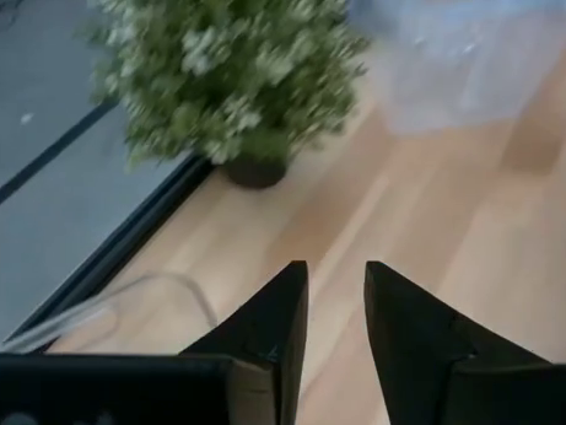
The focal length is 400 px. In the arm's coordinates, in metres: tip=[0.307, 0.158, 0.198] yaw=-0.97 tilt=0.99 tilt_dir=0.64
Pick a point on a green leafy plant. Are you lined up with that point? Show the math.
Green leafy plant: pixel (228, 69)
Going straight down, the gripper lands at: (331, 414)
Gap right in the image ≈ -0.054 m
Gap up in the image ≈ 0.157 m
Image right, in the arm's axes = (cos(yaw), sin(yaw)) = (cos(-0.97), sin(-0.97)) = (0.565, -0.825)
Image up, in the arm's axes = (-sin(yaw), cos(yaw)) = (0.825, 0.565)
Move = gap right · image right + gap up · image up = -0.054 · (0.565, -0.825) + 0.157 · (0.825, 0.565) = (0.099, 0.133) m
New position = tip + move = (0.307, 0.158) + (0.099, 0.133) = (0.406, 0.291) m
Length of the move = √(0.099² + 0.133²) = 0.166 m
Lined up (within 0.02 m)? 0.166 ≥ 0.02, so no
